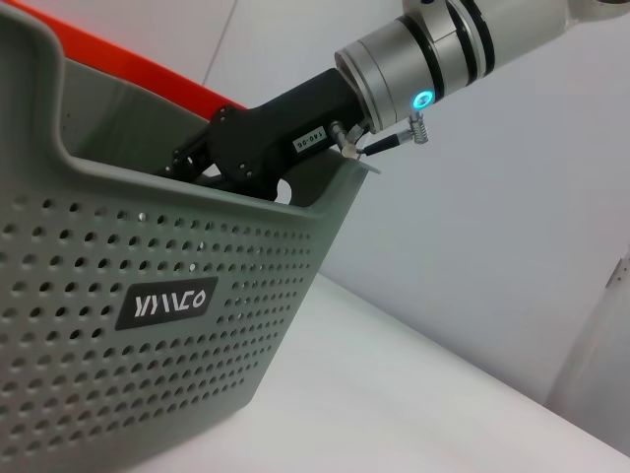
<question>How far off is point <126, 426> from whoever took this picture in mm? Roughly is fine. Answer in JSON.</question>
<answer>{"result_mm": 286}</answer>
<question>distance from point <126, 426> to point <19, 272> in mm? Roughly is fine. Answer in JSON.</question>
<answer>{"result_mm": 115}</answer>
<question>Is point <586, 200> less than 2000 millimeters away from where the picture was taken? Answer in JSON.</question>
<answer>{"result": true}</answer>
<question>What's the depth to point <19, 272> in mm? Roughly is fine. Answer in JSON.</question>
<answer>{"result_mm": 200}</answer>
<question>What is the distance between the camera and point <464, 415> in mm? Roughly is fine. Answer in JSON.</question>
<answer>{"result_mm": 611}</answer>
